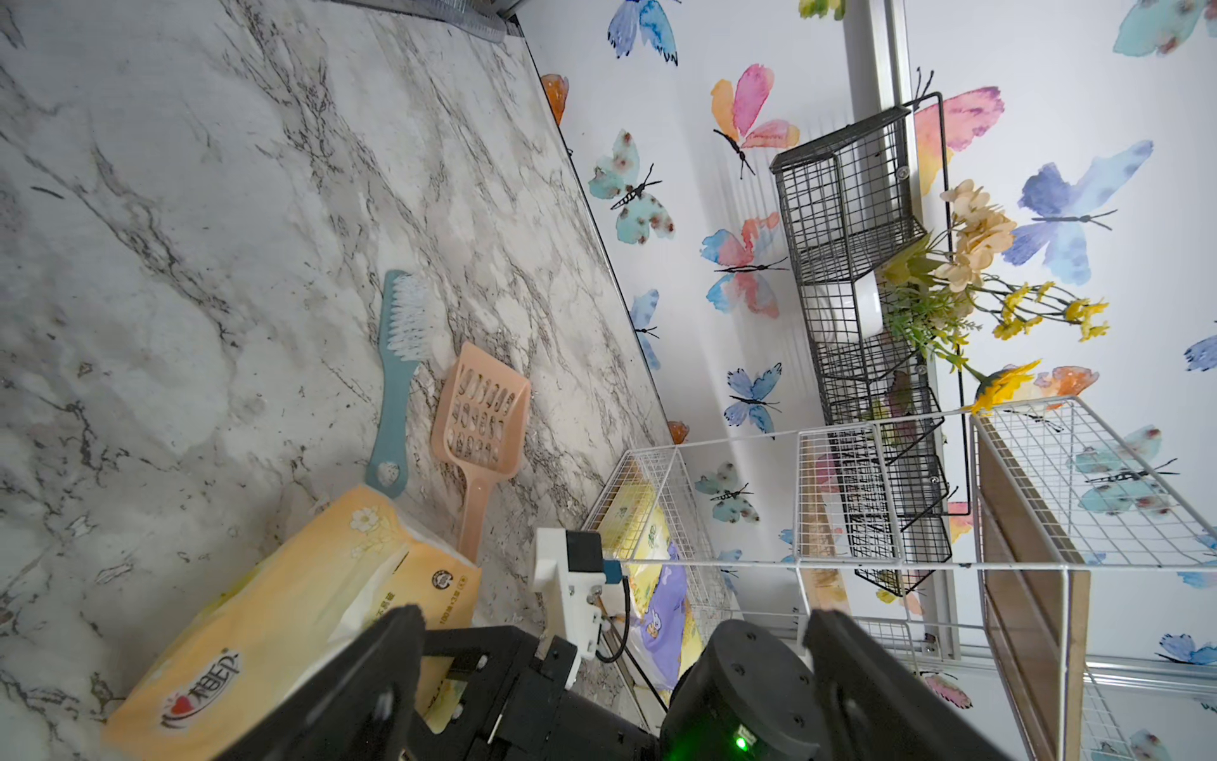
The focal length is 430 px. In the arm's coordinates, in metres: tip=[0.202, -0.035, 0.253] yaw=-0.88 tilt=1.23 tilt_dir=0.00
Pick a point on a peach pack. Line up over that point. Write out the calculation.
Peach pack: pixel (290, 612)
Going straight down, the gripper lands at: (172, 589)
Offset right in the picture ≈ 0.021 m
Offset up in the picture ≈ -0.009 m
Picture right, in the arm's axes = (cos(yaw), sin(yaw)) = (cos(-0.88), sin(-0.88)) = (0.637, -0.771)
Picture up, in the arm's axes = (-sin(yaw), cos(yaw)) = (0.771, 0.637)
Move = offset right · picture right + offset up · picture up = 0.021 · (0.637, -0.771) + (-0.009) · (0.771, 0.637) = (0.006, -0.022) m
Goal = tip + move = (0.202, -0.035) + (0.006, -0.022) = (0.208, -0.057) m
Distance to move = √(0.006² + (-0.022)²) = 0.023 m
Lined up before the move (within 0.02 m)? 0.023 ≥ 0.02, so no
